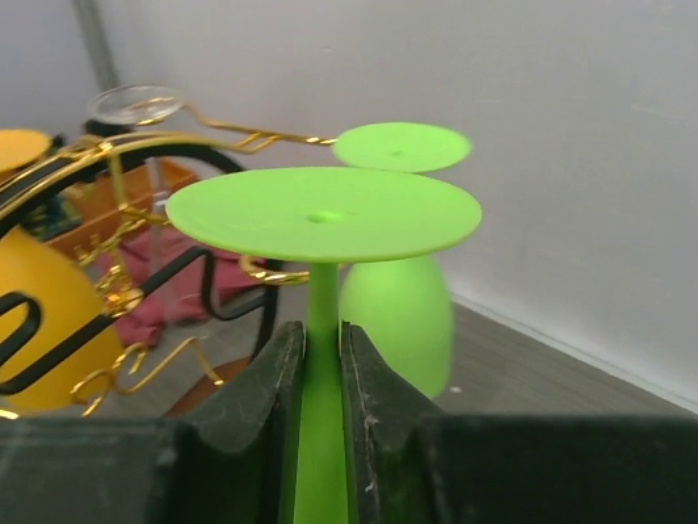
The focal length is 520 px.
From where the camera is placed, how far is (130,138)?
246mm

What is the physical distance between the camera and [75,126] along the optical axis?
859 mm

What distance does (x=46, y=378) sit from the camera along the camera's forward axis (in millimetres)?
314

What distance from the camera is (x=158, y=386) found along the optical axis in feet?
1.594

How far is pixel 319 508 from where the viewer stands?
12.5 centimetres

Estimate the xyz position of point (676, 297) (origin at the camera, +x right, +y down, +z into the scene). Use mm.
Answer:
(278, 30, 445)

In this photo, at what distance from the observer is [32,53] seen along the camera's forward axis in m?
0.770

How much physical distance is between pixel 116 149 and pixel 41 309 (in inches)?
3.22

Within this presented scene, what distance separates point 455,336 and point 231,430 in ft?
1.575

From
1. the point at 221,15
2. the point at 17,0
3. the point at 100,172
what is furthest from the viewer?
the point at 17,0

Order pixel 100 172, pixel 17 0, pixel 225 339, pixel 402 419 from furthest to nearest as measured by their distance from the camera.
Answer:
pixel 17 0
pixel 225 339
pixel 100 172
pixel 402 419

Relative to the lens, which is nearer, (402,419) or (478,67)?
(402,419)

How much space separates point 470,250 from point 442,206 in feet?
1.491

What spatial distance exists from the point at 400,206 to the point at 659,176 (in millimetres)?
372

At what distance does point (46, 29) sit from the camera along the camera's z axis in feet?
2.539

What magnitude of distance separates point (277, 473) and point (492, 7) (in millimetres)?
447

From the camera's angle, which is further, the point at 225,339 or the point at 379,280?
the point at 225,339

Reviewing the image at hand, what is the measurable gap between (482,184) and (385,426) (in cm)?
46.9

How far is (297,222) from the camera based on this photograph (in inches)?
4.47

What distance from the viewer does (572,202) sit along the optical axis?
18.30 inches

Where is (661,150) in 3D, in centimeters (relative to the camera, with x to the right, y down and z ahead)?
(23.8, -8.5, 40.0)

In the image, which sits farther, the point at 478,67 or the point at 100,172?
the point at 478,67

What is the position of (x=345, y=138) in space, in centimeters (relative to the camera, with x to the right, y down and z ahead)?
(-0.2, -7.0, 29.7)
